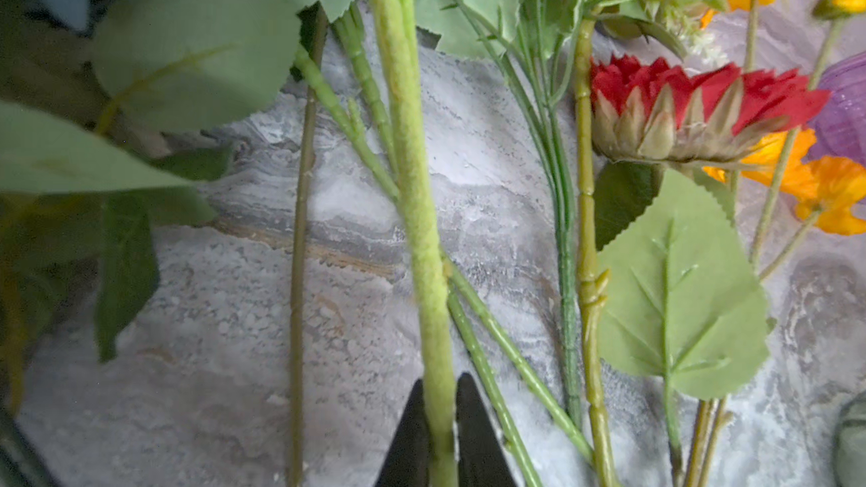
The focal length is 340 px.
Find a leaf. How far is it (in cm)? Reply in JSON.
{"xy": [685, 311], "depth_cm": 13.9}
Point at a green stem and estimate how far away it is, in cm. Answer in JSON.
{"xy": [514, 443], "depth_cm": 13.2}
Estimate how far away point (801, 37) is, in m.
0.300
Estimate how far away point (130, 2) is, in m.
0.075
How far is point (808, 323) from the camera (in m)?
0.209
